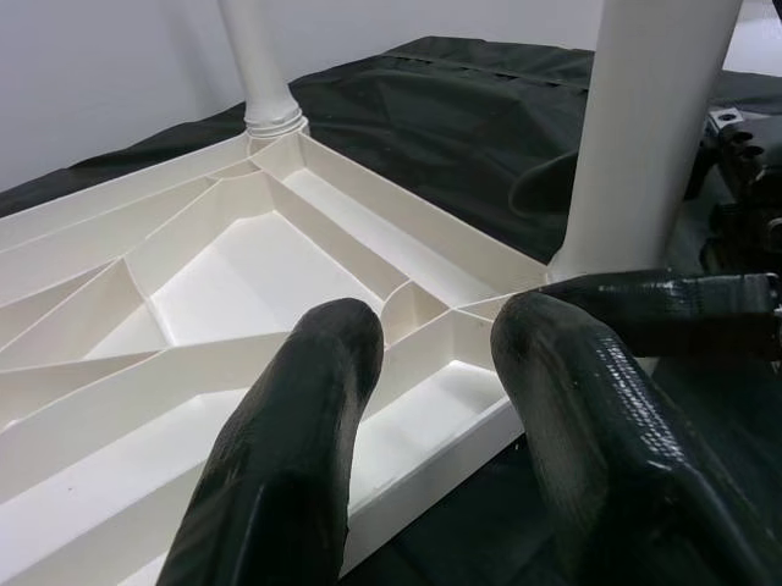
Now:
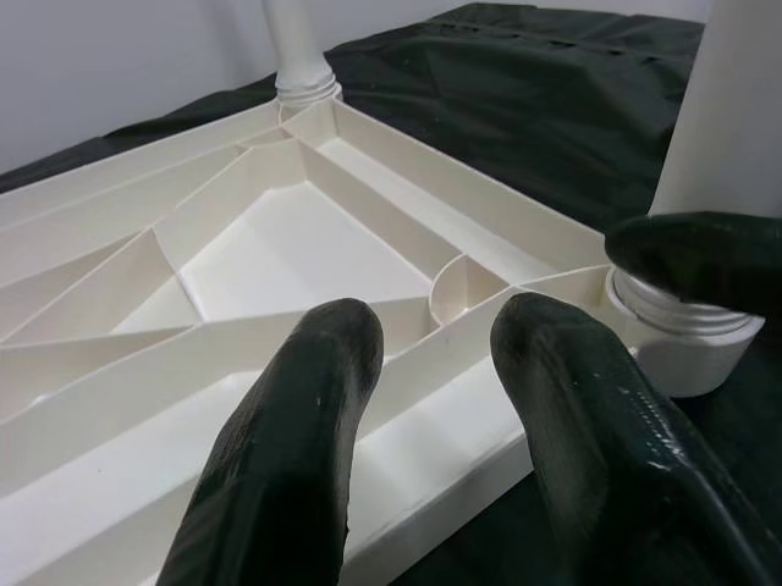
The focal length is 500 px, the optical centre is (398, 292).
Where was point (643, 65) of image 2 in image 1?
[577, 96]
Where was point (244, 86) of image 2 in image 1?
[209, 117]
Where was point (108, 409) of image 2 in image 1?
[86, 426]
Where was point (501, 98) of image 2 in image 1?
[448, 128]
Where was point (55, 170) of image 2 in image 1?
[24, 202]
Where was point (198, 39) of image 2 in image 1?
[162, 74]
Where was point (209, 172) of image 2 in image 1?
[175, 204]
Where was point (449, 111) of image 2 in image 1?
[400, 142]
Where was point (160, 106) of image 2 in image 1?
[126, 138]
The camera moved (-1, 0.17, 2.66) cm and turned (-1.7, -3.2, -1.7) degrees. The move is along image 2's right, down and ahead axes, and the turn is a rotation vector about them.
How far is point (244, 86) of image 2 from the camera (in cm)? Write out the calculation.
Match in image 1: (209, 117)
Lens distortion: small
Without the rotation = (209, 117) rotated by (1.7, 3.2, 1.7) degrees = (244, 99)
Shift in y = 99 - 86 = 13 px
Pixels from centre = 99 - 292 = -193 px
Depth = (focal length * move down - pixels from centre * move ahead) / shift = (500 * 0.17 - (-193) * 2.66) / 13 = (85 - (-513.38)) / 13 = 598.38 / 13 = 46.0 cm
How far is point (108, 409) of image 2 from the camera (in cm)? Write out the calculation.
Match in image 1: (86, 426)
Lens distortion: small
Without the rotation = (86, 426) rotated by (1.7, 3.2, 1.7) degrees = (122, 398)
Shift in x = 122 - 108 = 14 px
Pixels from centre = 122 - 398 = -276 px
Depth = (focal length * move right - pixels from centre * move ahead) / shift = (500 * (-1) - (-276) * 2.66) / 14 = (-500 - (-734.16)) / 14 = 234.16 / 14 = 16.7 cm
